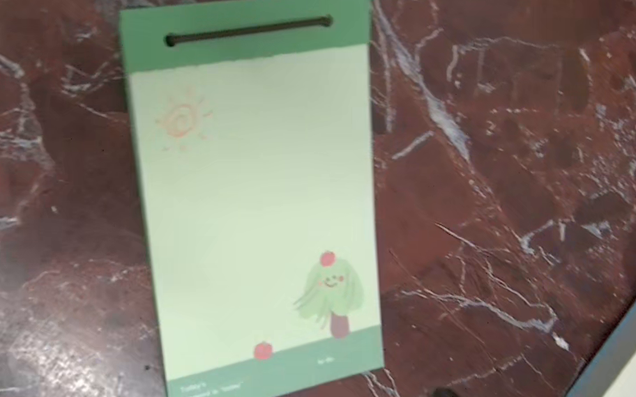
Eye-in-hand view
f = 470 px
### Please tell me the depth of the point at (593, 163) as seen from the camera. Answer in cm.
27.3cm.

### Tell me how far it is between the point at (455, 287) and the point at (71, 143). Answer in cm.
18.4cm.

### Checking: how far is the point at (342, 373) from my camera right now, in cm?
20.8cm.

### Quick one: depth of the point at (602, 336), in cm?
30.2cm.

### what is distance between the point at (342, 373) and the point at (602, 336)
Answer in cm.
16.3cm.

